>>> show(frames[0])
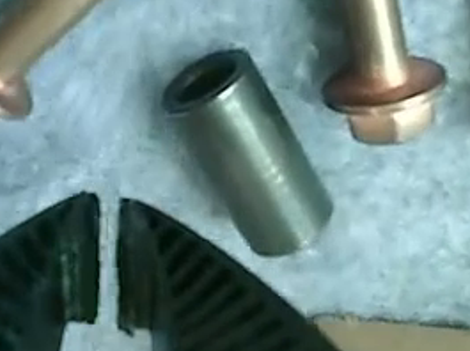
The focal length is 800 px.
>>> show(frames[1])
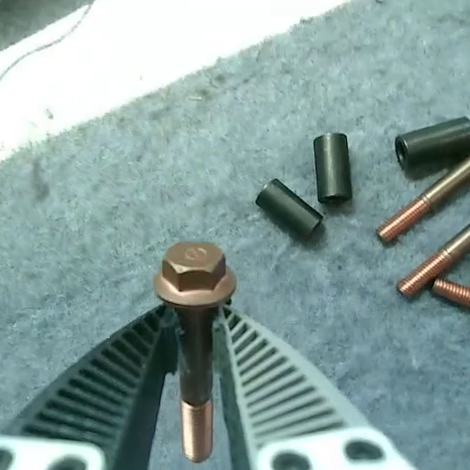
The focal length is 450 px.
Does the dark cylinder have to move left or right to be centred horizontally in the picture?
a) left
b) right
a
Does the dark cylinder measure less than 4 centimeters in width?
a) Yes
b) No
a
